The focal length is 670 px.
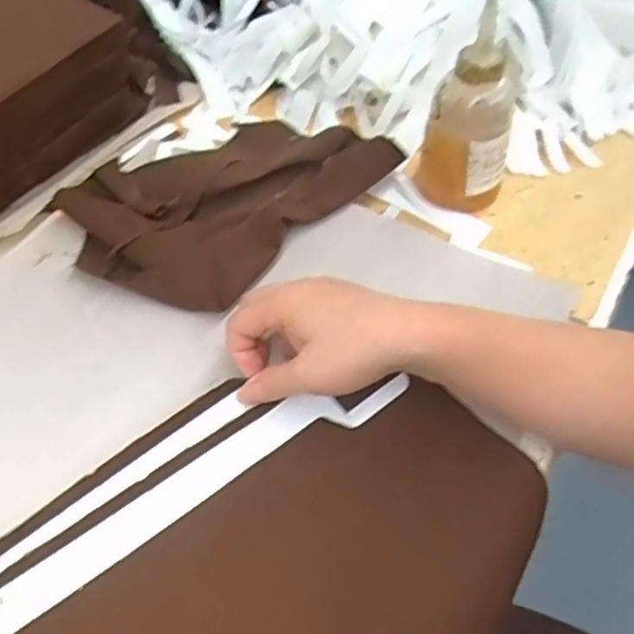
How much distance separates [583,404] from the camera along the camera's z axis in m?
0.361

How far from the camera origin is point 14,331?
453mm

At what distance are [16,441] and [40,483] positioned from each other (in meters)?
0.034

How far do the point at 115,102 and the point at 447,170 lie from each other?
0.267m

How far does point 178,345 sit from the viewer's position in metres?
0.442

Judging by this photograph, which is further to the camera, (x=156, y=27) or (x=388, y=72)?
(x=156, y=27)

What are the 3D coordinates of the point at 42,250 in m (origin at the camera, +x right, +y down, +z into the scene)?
(-0.200, -0.049, 0.492)

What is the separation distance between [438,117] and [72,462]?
0.328 m

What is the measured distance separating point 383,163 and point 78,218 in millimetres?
229

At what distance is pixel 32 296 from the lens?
47.0 centimetres

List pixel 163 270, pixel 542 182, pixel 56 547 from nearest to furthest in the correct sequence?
pixel 56 547
pixel 163 270
pixel 542 182

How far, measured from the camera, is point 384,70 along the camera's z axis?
1.772 ft

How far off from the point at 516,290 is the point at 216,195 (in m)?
0.230

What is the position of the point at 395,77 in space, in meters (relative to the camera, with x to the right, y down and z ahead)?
(0.063, -0.192, 0.541)

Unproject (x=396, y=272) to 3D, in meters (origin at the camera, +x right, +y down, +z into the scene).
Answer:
(0.063, -0.035, 0.529)

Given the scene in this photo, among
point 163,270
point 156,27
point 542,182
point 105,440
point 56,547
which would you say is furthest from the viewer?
point 156,27

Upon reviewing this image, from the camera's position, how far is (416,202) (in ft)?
1.689

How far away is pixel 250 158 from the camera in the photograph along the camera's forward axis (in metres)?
0.510

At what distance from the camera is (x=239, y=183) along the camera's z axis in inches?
19.73

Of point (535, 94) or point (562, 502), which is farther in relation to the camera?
point (535, 94)

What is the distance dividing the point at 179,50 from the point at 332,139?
0.196 metres

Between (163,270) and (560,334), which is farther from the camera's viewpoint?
(163,270)

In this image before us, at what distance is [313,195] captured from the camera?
19.49 inches
